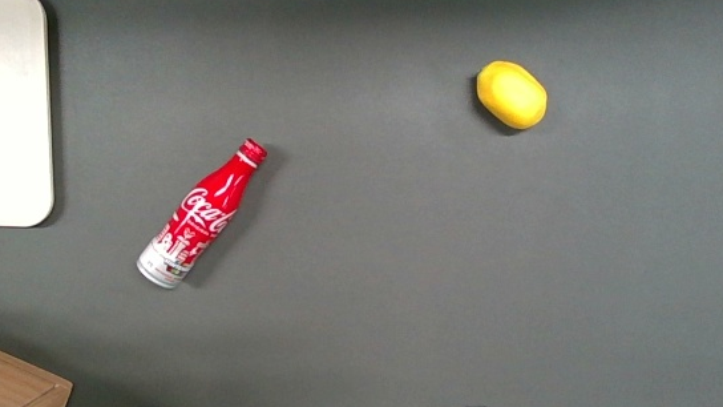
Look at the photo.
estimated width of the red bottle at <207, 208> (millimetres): 51
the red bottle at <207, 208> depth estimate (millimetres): 545
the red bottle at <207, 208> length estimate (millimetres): 194
